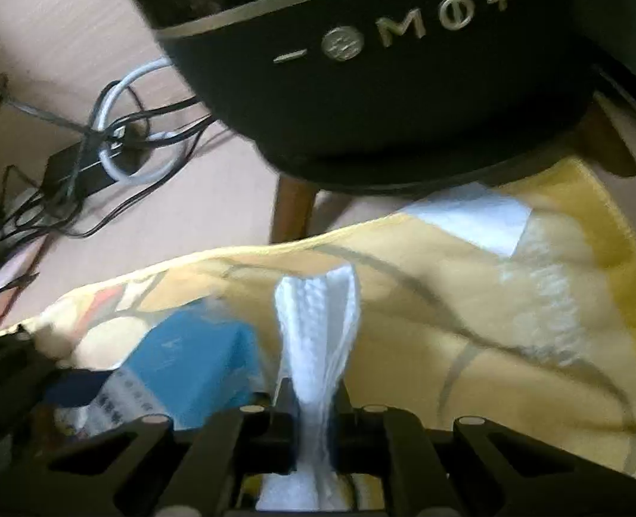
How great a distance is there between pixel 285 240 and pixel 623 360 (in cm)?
18.5

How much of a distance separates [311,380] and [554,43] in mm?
150

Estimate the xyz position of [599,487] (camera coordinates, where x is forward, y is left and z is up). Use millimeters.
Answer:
(54, -47, -36)

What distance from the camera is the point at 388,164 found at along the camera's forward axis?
0.572 feet

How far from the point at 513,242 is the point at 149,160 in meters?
0.346

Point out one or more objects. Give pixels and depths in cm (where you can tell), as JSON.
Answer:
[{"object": "pack", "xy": [187, 366]}, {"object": "black round speaker", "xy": [366, 61], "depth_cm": 12.8}, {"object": "power adapter", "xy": [116, 150]}, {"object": "folded white tissue", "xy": [319, 330], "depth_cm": 13.0}]

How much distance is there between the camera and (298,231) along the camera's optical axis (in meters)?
0.246

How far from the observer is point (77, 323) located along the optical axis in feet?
0.969

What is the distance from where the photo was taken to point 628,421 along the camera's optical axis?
13.2 cm

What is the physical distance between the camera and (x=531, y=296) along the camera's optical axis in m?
0.183

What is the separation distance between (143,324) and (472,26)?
24.7 cm

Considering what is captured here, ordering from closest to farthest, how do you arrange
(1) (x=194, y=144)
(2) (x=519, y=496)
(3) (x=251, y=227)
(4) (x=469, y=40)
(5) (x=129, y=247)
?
(2) (x=519, y=496)
(4) (x=469, y=40)
(3) (x=251, y=227)
(5) (x=129, y=247)
(1) (x=194, y=144)

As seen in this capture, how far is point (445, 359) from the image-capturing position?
0.592ft

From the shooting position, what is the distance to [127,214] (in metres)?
0.366

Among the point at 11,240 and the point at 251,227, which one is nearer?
the point at 251,227

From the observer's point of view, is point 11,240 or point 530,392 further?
point 11,240

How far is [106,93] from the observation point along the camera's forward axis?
0.320 metres

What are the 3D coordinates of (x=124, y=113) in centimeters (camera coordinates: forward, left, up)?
(40.8, 19.6, 15.1)
